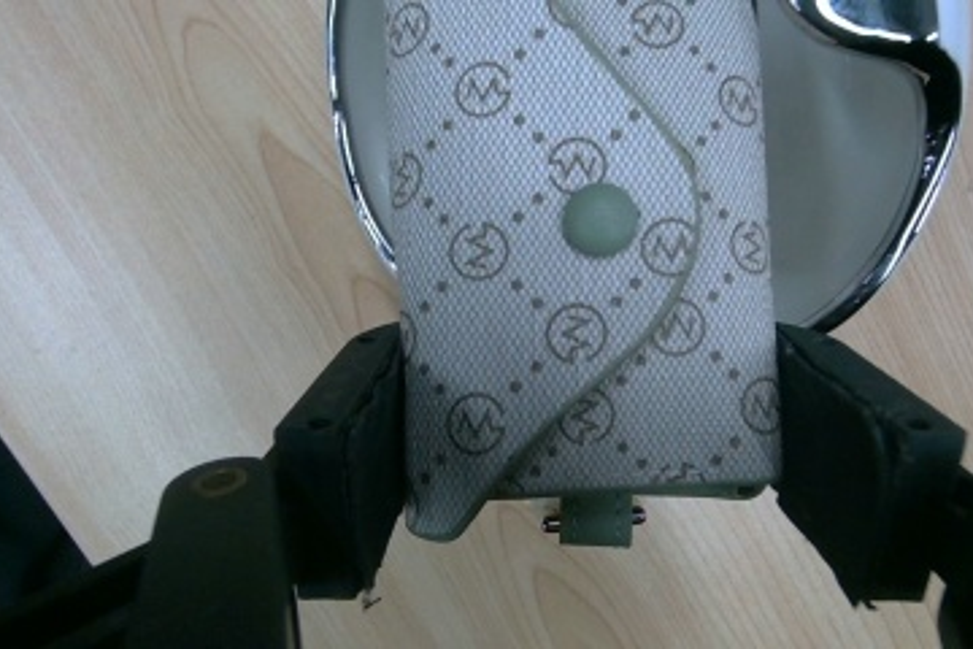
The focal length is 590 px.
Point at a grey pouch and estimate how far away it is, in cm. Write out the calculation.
Pixel: (577, 244)
Edges: (398, 270), (765, 253)
Size in pixels = √((765 − 398)² + (270 − 253)²) = 367 px
True size ≈ 5.3 cm
Depth = focal length × true size / size in pixels = 590 × 5.3 / 367 = 8.5 cm
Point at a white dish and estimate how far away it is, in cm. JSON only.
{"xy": [917, 82], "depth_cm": 10.0}
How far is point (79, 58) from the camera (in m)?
0.189
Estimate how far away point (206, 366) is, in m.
0.202
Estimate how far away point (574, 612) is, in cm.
22.2
